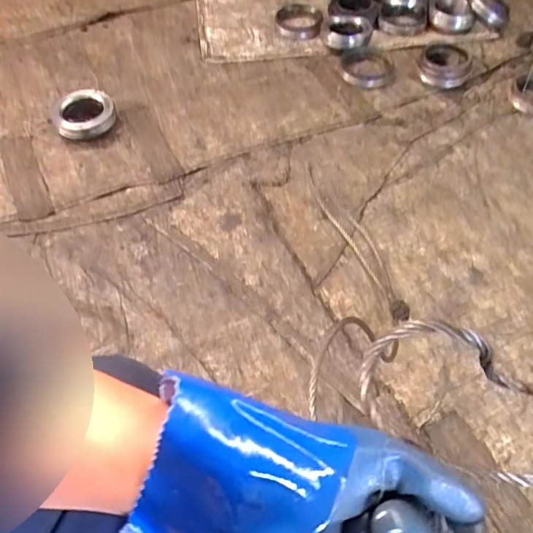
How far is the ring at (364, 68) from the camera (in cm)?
135.6
